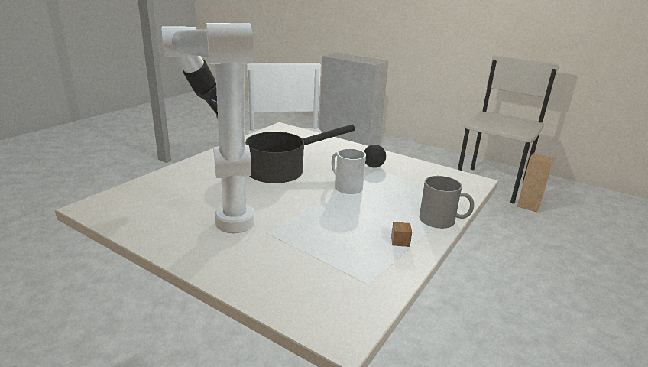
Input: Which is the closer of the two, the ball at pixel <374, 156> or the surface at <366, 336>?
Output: The surface at <366, 336> is nearer.
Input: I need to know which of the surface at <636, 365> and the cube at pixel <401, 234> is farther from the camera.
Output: It would be the surface at <636, 365>.
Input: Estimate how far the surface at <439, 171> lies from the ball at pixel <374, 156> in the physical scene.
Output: Around 8.4 inches, point to point.
